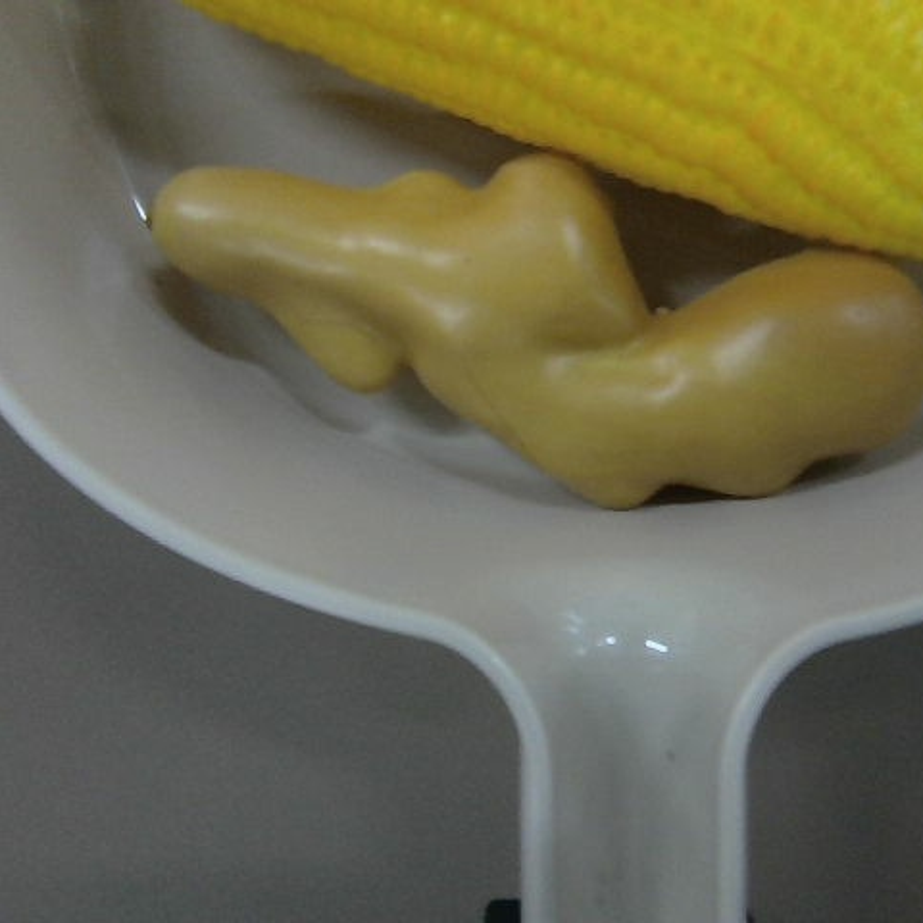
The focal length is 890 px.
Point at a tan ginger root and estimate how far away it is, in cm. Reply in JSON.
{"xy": [498, 289], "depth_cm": 14.4}
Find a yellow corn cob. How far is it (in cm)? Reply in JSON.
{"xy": [891, 125], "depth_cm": 13.9}
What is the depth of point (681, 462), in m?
0.152
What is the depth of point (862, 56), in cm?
13.7
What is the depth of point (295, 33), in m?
0.149
